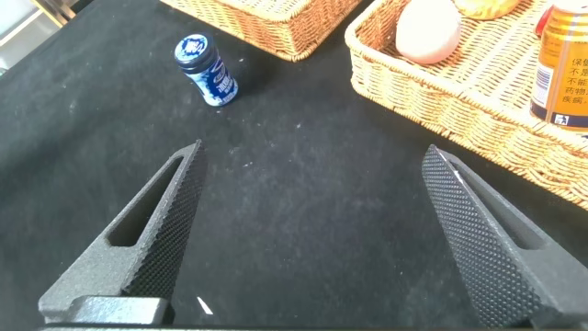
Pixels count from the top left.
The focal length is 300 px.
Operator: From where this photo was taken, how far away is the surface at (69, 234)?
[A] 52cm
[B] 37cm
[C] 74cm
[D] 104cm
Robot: B
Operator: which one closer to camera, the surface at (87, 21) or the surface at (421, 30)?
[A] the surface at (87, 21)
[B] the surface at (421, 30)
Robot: B
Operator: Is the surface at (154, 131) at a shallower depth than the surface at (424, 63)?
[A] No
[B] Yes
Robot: A
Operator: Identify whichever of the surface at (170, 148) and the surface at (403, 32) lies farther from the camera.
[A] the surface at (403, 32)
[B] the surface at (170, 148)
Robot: B
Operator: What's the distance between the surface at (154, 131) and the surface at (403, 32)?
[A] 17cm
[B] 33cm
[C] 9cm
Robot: B
